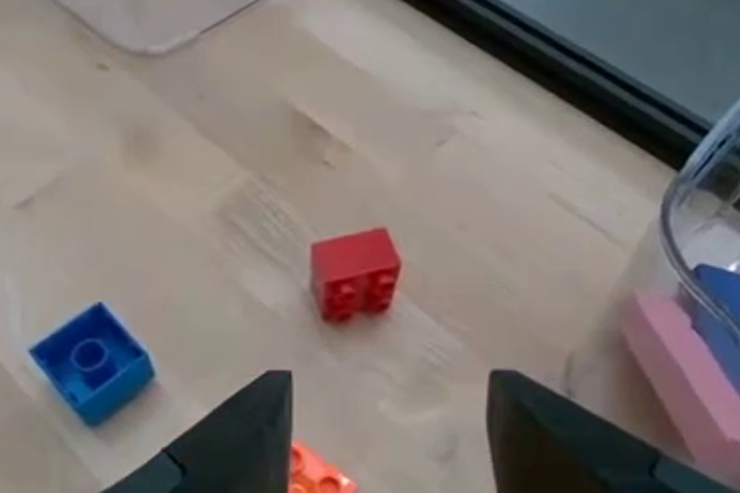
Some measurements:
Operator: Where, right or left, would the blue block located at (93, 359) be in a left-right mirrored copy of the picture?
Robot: right
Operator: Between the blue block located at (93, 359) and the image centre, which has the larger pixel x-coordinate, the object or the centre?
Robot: the centre
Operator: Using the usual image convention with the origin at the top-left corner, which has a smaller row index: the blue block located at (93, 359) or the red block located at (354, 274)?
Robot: the red block
